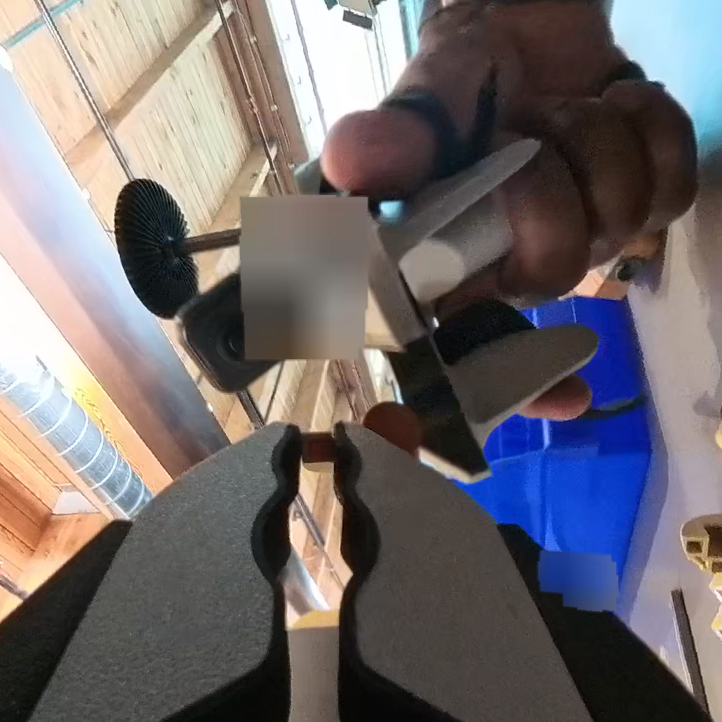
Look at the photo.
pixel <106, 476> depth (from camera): 247.2 cm
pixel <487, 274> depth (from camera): 21.3 cm
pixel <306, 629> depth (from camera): 69.9 cm
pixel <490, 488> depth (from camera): 31.2 cm
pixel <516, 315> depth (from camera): 20.6 cm
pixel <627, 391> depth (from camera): 32.4 cm
